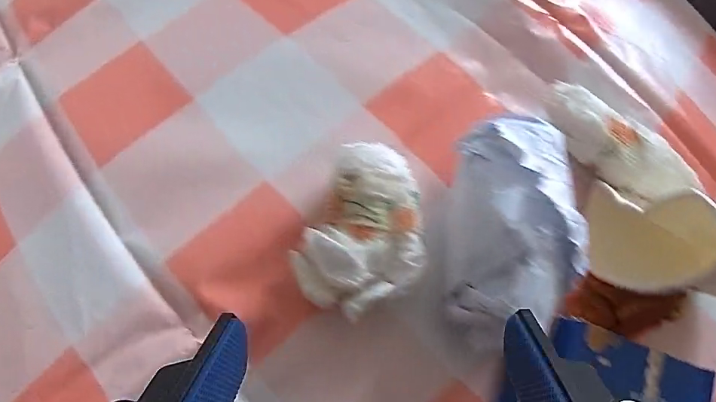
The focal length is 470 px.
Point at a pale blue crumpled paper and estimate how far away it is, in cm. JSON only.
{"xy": [510, 219], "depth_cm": 14.8}
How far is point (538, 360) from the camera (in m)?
0.09
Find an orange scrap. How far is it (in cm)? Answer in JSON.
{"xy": [627, 306], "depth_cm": 16.8}
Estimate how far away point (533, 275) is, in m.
0.14
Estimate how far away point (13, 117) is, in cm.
18.8
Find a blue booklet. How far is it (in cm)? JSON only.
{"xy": [649, 374], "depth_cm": 15.8}
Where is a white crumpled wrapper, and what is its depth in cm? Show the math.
Position in the image: (363, 226)
Endpoints: (335, 306), (406, 161)
Size in pixels = sqrt((406 - 335)^2 + (306 - 161)^2) = 161 px
True size: about 5.7 cm
Depth = focal length * true size / size in pixels = 470 * 5.7 / 161 = 16.6 cm
